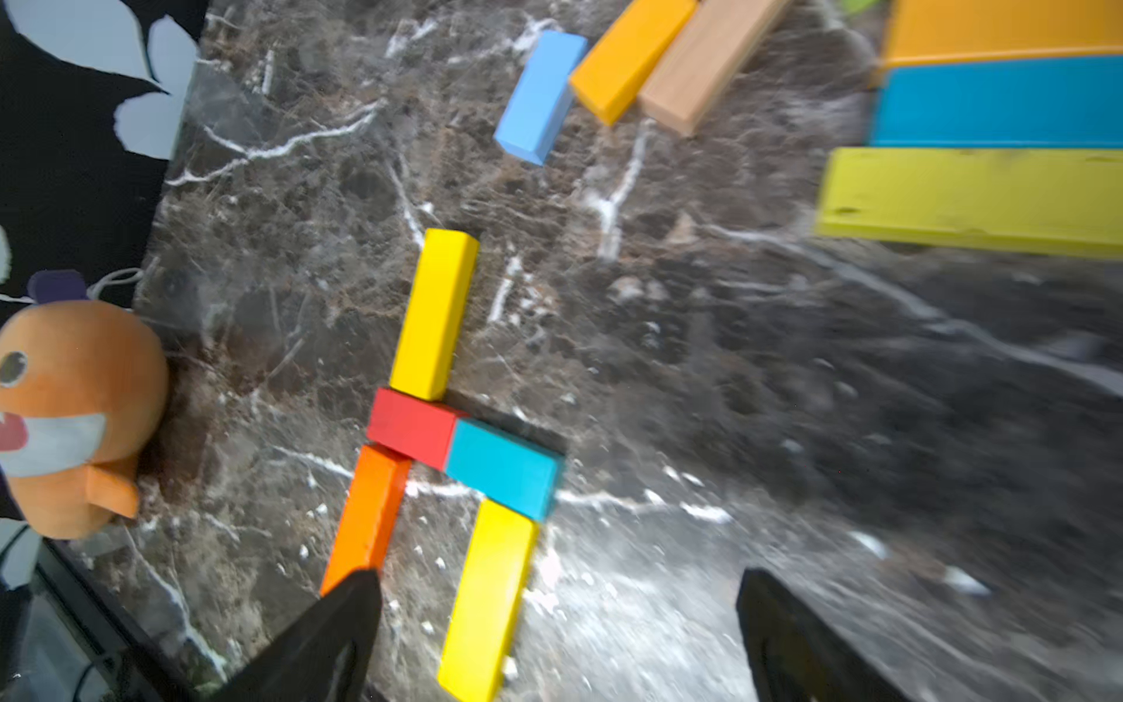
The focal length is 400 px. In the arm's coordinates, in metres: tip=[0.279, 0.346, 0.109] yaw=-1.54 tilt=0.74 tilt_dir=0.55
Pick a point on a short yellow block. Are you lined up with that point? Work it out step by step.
Short yellow block: pixel (434, 315)
Spot straight below the gripper: (643, 511)
Error right in the picture ≈ -0.111 m
Error up in the picture ≈ 0.093 m
Picture right, in the arm's axes = (cos(yaw), sin(yaw)) = (cos(-1.54), sin(-1.54)) = (0.031, -1.000)
Picture up, in the arm's axes = (-sin(yaw), cos(yaw)) = (1.000, 0.031)
Move = error right * picture right + error up * picture up = -0.111 * (0.031, -1.000) + 0.093 * (1.000, 0.031) = (0.090, 0.114) m
Target = tip + move = (0.279, 0.346) + (0.090, 0.114) = (0.369, 0.460) m
Distance to move = sqrt(0.090^2 + 0.114^2) = 0.145 m
Lined up (within 0.02 m)? 0.145 >= 0.02, so no
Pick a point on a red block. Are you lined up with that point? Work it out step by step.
Red block: pixel (411, 425)
Spot straight below the gripper: (643, 511)
Error right in the picture ≈ -0.125 m
Error up in the picture ≈ 0.036 m
Picture right, in the arm's axes = (cos(yaw), sin(yaw)) = (cos(-1.54), sin(-1.54)) = (0.031, -1.000)
Picture up, in the arm's axes = (-sin(yaw), cos(yaw)) = (1.000, 0.031)
Move = error right * picture right + error up * picture up = -0.125 * (0.031, -1.000) + 0.036 * (1.000, 0.031) = (0.032, 0.126) m
Target = tip + move = (0.279, 0.346) + (0.032, 0.126) = (0.311, 0.472) m
Distance to move = sqrt(0.032^2 + 0.126^2) = 0.130 m
Lined up (within 0.02 m)? 0.130 >= 0.02, so no
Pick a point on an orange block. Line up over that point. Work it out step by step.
Orange block: pixel (368, 518)
Spot straight below the gripper: (643, 511)
Error right in the picture ≈ -0.154 m
Error up in the picture ≈ -0.013 m
Picture right, in the arm's axes = (cos(yaw), sin(yaw)) = (cos(-1.54), sin(-1.54)) = (0.031, -1.000)
Picture up, in the arm's axes = (-sin(yaw), cos(yaw)) = (1.000, 0.031)
Move = error right * picture right + error up * picture up = -0.154 * (0.031, -1.000) + (-0.013) * (1.000, 0.031) = (-0.018, 0.154) m
Target = tip + move = (0.279, 0.346) + (-0.018, 0.154) = (0.261, 0.500) m
Distance to move = sqrt((-0.018)^2 + 0.154^2) = 0.155 m
Lined up to begin with (within 0.02 m)? 0.155 >= 0.02, so no
